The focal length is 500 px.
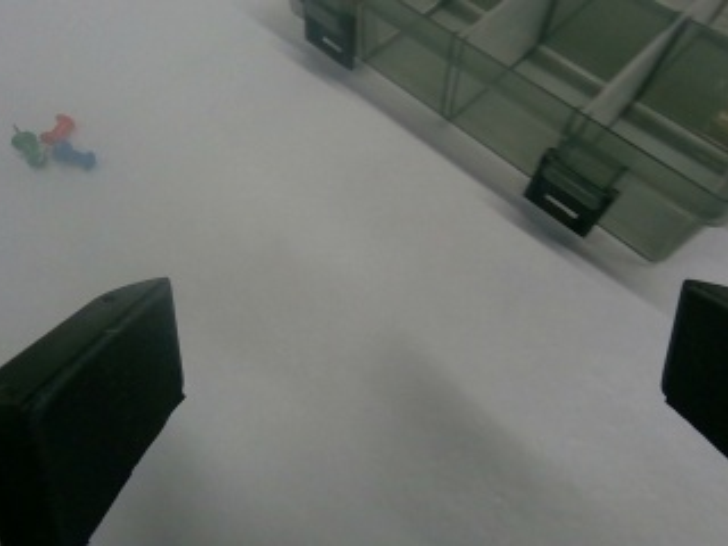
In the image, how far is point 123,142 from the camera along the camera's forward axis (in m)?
0.200

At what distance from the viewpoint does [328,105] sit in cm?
20.7

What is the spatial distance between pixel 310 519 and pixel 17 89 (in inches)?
8.42

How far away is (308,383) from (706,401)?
0.351 ft

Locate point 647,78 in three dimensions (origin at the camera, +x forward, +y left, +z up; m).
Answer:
(0.189, -0.110, 0.076)

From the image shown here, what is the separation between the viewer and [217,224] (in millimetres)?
183

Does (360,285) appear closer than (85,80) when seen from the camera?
Yes

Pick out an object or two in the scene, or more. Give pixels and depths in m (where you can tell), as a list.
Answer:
- pins (53, 142): 0.201 m
- box (619, 103)

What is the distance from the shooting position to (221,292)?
171 millimetres

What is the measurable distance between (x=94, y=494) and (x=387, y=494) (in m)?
0.094

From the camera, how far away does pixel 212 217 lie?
0.184 metres

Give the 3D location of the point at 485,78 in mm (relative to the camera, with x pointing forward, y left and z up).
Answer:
(164, -41, 65)

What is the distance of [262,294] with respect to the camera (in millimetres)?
170

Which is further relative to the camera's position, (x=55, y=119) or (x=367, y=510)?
(x=55, y=119)

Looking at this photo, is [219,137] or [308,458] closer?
[308,458]

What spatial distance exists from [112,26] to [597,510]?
0.275 metres

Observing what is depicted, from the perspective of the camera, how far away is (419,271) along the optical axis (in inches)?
6.81

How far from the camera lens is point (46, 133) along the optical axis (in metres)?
0.204
